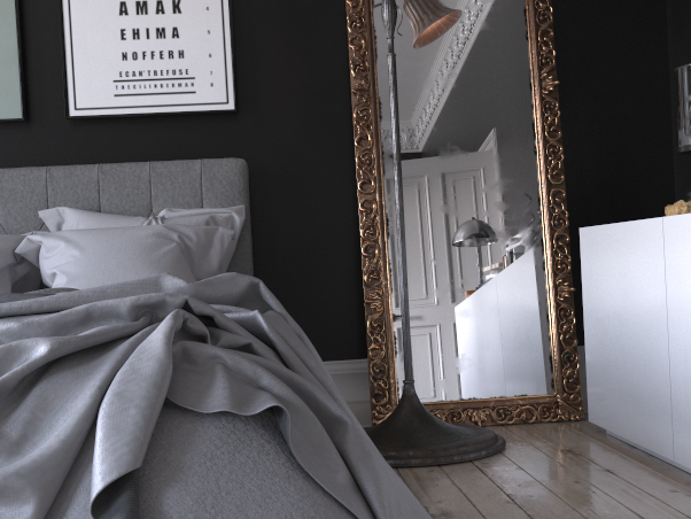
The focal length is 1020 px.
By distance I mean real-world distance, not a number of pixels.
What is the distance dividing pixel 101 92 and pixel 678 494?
3058mm

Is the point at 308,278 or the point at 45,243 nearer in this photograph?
the point at 45,243

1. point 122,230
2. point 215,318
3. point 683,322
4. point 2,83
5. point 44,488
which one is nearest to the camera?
point 44,488

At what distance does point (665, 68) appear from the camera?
4.98m

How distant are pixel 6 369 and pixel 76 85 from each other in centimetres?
285

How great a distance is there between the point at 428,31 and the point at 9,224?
212 cm

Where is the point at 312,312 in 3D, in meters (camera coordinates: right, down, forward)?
(-0.16, 0.25, 4.83)

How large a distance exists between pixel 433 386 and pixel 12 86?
2.37 m

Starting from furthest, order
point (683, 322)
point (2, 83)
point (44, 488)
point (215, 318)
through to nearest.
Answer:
point (2, 83) > point (683, 322) > point (215, 318) > point (44, 488)

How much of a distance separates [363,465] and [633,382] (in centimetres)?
199

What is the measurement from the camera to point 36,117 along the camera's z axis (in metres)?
4.74

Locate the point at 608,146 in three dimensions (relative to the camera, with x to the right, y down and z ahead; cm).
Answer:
(128, -55, 496)

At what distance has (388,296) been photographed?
4.69 meters

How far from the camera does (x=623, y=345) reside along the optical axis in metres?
3.91

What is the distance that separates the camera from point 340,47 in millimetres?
4858

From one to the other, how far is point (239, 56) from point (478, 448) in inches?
84.9

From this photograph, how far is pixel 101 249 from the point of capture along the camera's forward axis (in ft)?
13.3

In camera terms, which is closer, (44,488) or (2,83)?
(44,488)

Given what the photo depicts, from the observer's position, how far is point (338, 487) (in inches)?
81.0

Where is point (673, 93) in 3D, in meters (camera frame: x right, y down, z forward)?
(1.59, -0.80, 4.95)

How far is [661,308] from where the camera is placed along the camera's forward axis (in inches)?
138

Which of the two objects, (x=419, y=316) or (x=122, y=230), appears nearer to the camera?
(x=122, y=230)

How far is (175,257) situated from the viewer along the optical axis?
4115 mm
